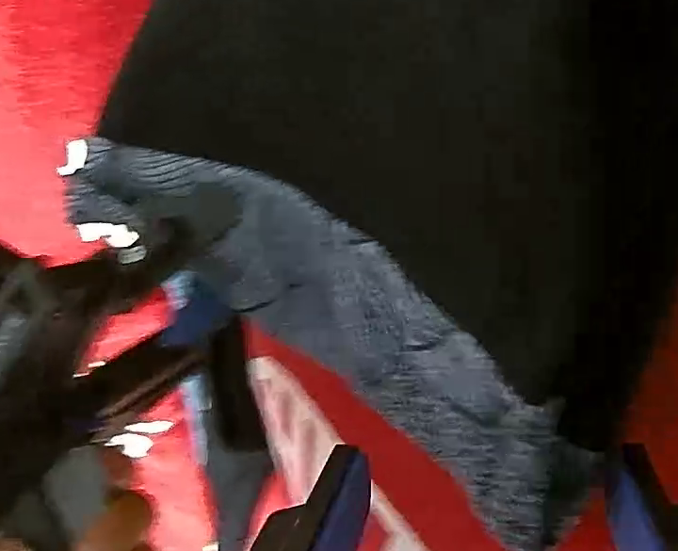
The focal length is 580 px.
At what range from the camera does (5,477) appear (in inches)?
5.15

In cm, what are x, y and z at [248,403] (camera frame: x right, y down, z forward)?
(-6.5, 8.7, 39.5)

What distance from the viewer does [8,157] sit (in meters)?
0.526

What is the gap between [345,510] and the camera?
10.4 cm

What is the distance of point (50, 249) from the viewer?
61.5 centimetres

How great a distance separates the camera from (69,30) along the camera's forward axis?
1.445ft

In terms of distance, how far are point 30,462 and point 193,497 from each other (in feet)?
2.704

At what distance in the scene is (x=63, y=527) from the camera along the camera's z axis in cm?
13.4

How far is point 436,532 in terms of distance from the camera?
0.190 meters

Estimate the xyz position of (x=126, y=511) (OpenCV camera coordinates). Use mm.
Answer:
(-69, 69, 159)

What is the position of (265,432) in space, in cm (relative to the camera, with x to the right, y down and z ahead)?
(-5.4, 10.7, 39.2)

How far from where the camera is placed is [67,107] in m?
0.490

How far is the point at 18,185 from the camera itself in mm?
549
